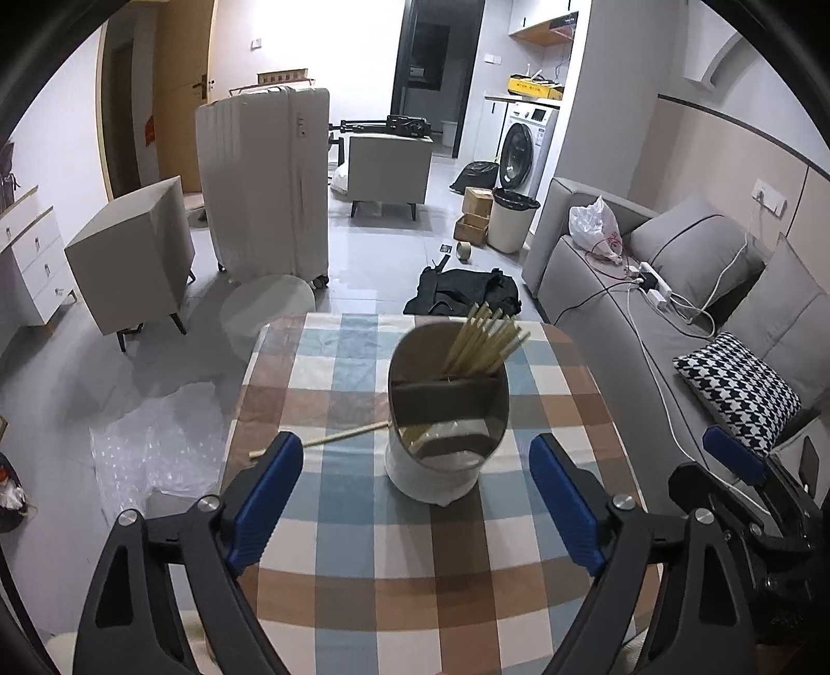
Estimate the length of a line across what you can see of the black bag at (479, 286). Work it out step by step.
Real size ≈ 35.8 cm
Edges: (418, 284), (516, 288)
Apparent size = √((516 − 418)² + (288 − 284)²) = 98 px
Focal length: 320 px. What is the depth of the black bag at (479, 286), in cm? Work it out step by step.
Depth = focal length × real size ÷ apparent size = 320 × 35.8 ÷ 98 = 116.9 cm
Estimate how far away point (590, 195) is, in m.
0.898
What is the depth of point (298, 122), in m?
0.647
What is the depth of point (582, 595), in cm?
26.3
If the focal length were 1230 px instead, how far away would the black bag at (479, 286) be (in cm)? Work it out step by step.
Depth = focal length × real size ÷ apparent size = 1230 × 35.8 ÷ 98 = 449.3 cm
